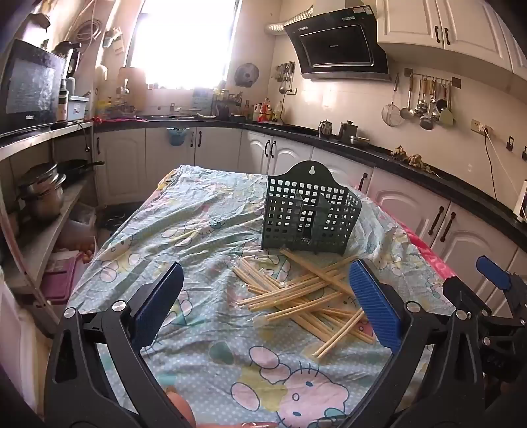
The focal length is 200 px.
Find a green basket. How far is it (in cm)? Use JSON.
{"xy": [310, 211], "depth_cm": 35.9}
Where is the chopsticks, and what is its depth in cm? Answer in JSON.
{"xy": [306, 293], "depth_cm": 27.4}
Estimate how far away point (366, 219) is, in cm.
56.5
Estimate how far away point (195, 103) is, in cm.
182.0
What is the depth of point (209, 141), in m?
1.57
